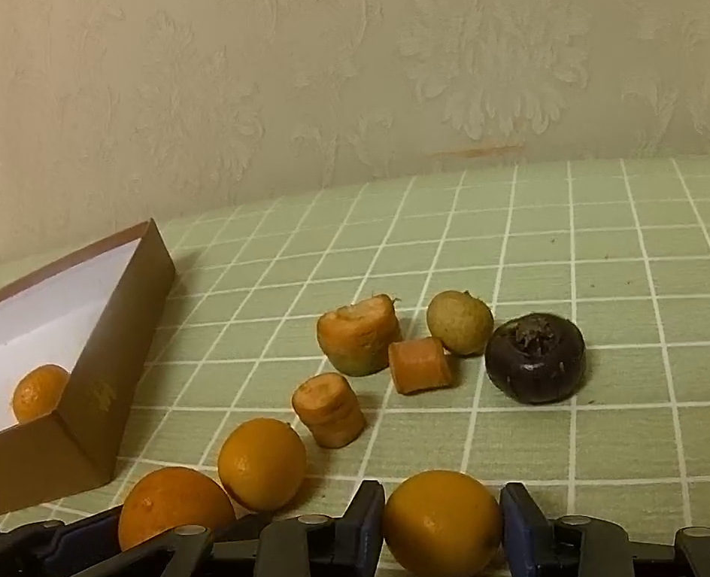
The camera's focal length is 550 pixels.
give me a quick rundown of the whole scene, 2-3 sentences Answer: Several orange fruits, some cut carrot-like chunks, a small brownish round item and a dark purple-black round one are spread out in front of a patterned wall. An open box with a white interior sits on the left with one orange fruit inside. The gripper at the bottom has a round yellow-orange fruit between its jaws.
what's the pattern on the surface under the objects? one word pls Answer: Checked
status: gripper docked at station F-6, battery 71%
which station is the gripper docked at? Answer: The gripper is docked at station F-6.
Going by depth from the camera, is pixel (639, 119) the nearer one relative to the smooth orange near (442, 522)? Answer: No.
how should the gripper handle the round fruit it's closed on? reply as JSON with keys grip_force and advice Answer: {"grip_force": "gentle", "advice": "Hold it evenly from both sides, just firm enough not to slip, and avoid squeezing so the skin doesn't split."}
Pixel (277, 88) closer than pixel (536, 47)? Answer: No.
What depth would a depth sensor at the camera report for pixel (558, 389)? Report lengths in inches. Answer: 7.6in.
